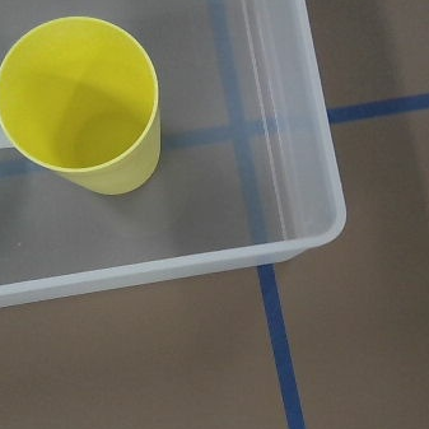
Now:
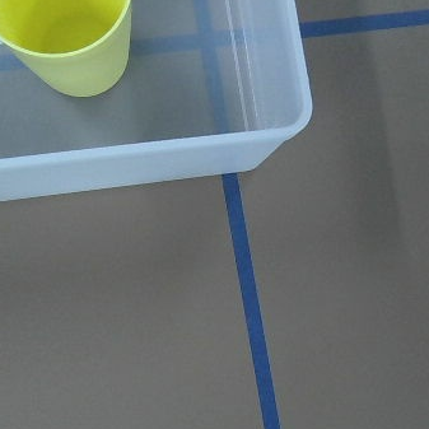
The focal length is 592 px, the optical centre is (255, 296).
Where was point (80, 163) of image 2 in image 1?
[109, 278]
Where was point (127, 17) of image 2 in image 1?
[155, 124]
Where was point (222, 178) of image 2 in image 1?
[257, 269]
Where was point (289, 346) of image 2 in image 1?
out of view
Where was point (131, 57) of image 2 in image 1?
[163, 152]
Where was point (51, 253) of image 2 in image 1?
[84, 354]
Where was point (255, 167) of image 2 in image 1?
[291, 258]
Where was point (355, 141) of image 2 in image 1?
[396, 227]
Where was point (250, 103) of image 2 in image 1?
[284, 193]
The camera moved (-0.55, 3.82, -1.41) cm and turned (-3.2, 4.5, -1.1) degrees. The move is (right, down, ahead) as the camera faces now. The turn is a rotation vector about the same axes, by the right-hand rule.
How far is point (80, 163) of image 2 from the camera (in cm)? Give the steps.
Match in image 1: (109, 278)
Lens distortion: small
With the camera's turn undone = (109, 278) rotated by (3.2, -4.5, 1.1) degrees = (59, 241)
Disparity in y = 241 - 163 = 78 px
Pixels from centre = 241 - 296 = -55 px
Depth = (focal length × move down - pixels from centre × move ahead) / disparity = (592 × 3.82 - (-55) × (-1.41)) / 78 = (2261.44 - 77.55) / 78 = 2183.89 / 78 = 28.0 cm
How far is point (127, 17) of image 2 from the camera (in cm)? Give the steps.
Match in image 1: (155, 124)
Lens distortion: small
With the camera's turn undone = (155, 124) rotated by (3.2, -4.5, 1.1) degrees = (108, 82)
Disparity in y = 82 - 17 = 65 px
Pixels from centre = 82 - 296 = -214 px
Depth = (focal length × move down - pixels from centre × move ahead) / disparity = (592 × 3.82 - (-214) × (-1.41)) / 65 = (2261.44 - 301.74) / 65 = 1959.7 / 65 = 30.1 cm
